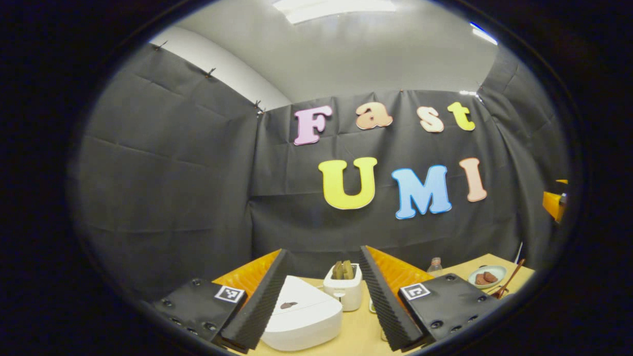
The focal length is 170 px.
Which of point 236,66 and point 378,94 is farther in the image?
point 236,66

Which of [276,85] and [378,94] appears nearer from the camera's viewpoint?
[378,94]

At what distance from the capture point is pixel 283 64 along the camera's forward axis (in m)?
2.066

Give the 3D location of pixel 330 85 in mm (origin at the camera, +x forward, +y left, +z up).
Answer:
(2491, -233, 1872)

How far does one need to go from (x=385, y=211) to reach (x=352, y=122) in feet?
2.283

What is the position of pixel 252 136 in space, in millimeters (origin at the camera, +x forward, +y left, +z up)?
(1291, 553, 403)

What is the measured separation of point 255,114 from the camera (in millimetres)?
1355

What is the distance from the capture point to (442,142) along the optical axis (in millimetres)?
795

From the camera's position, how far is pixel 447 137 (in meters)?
0.783

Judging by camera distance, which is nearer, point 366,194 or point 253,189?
point 366,194

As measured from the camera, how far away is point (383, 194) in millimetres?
870

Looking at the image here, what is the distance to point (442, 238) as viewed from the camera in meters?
0.670

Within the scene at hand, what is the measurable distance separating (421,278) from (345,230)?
33.97 inches

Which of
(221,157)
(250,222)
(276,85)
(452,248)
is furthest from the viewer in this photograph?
(276,85)

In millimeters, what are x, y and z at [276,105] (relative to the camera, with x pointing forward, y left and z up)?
(2757, 756, 1547)

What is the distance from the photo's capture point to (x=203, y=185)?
31.52 inches

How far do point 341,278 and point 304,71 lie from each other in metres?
3.011

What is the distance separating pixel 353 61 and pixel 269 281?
2703 mm

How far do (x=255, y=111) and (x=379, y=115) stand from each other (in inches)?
43.36

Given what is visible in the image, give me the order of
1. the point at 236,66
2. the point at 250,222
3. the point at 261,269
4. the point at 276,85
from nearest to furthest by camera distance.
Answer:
1. the point at 261,269
2. the point at 250,222
3. the point at 236,66
4. the point at 276,85

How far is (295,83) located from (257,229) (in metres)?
2.814

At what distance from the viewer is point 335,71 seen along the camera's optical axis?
211.5 cm

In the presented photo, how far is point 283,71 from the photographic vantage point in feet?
7.398
